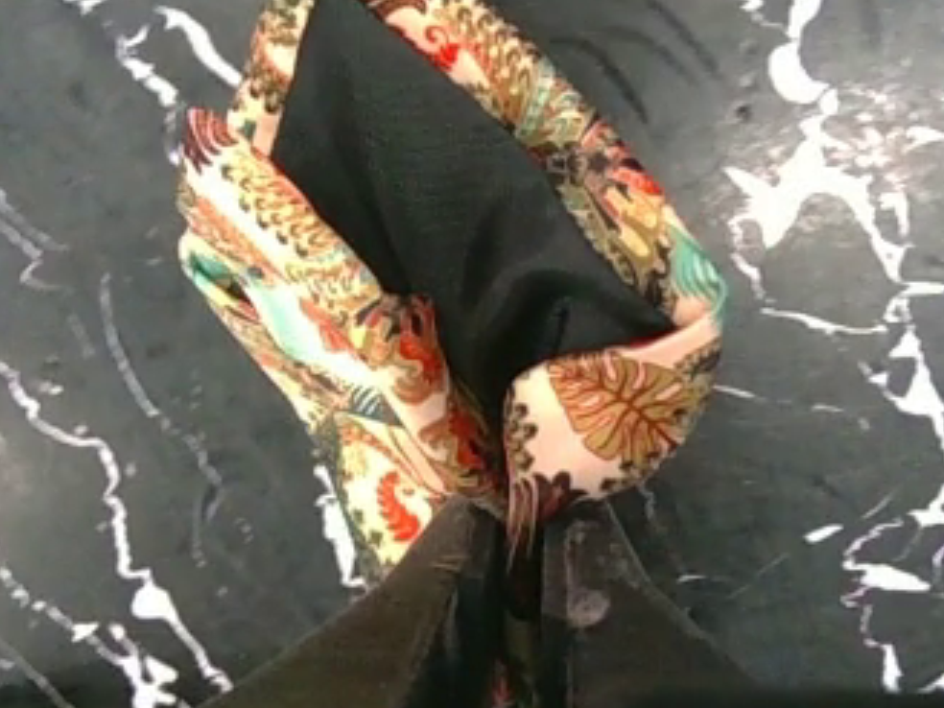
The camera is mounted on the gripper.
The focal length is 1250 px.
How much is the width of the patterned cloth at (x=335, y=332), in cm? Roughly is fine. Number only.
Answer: 6
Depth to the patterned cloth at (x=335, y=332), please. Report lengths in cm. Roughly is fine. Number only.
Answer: 13
